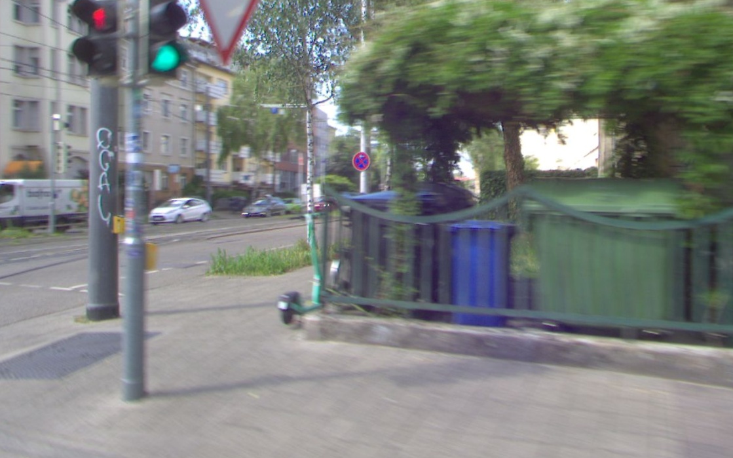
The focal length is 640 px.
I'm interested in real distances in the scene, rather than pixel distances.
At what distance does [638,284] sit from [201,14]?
13.3 ft

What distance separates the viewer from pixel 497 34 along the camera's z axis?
5312mm

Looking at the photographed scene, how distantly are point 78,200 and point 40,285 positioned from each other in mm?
19737

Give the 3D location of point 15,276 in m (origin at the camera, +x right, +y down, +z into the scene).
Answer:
(-6.39, 0.82, 12.33)

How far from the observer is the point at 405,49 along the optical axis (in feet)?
18.1

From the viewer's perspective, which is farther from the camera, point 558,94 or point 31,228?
point 31,228

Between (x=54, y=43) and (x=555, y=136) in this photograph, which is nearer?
(x=555, y=136)

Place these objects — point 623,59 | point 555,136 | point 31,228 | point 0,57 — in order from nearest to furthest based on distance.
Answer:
point 623,59, point 555,136, point 31,228, point 0,57

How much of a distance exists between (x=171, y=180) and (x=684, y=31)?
6052 centimetres

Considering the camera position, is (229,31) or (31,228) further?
(31,228)

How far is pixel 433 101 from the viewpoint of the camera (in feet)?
18.6

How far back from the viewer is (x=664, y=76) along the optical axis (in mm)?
4673

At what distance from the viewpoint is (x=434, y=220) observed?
5828mm

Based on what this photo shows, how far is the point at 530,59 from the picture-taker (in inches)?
203

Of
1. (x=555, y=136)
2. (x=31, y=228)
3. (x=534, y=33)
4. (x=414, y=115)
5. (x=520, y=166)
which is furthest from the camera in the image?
(x=31, y=228)

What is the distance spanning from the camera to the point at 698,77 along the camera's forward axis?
15.3 feet

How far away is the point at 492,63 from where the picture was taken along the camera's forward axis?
17.3ft

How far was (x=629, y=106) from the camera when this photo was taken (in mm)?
5030

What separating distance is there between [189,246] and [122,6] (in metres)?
15.7

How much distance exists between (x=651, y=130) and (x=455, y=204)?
2866 millimetres

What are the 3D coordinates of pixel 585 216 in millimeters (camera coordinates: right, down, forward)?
(1820, -98, 5231)

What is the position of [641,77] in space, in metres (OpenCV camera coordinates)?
(2.11, -1.11, 4.72)

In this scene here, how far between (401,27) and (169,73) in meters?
1.96
